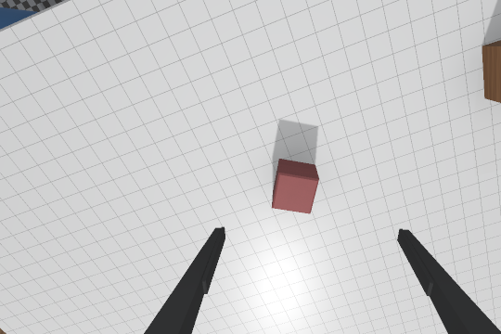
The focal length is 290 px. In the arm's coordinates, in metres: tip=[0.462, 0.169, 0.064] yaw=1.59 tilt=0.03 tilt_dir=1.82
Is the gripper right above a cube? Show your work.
Cube: pixel (295, 186)
Spot straight below the gripper: (299, 149)
Gap right in the picture: about -0.004 m
Gap up in the picture: about -0.018 m
Picture right, in the arm's axes = (cos(yaw), sin(yaw)) = (cos(1.59), sin(1.59)) = (-0.019, 1.000)
Picture up, in the arm's axes = (-sin(yaw), cos(yaw)) = (-1.000, -0.019)
Move = gap right * picture right + gap up * picture up = -0.004 * (-0.019, 1.000) + (-0.018) * (-1.000, -0.019) = (0.018, -0.004) m
New position = tip + move = (0.462, 0.169) + (0.018, -0.004) = (0.480, 0.165) m
Distance to move = sqrt(0.018^2 + (-0.004)^2) = 0.018 m
Lined up (within 0.02 m)? 0.018 < 0.02, so yes
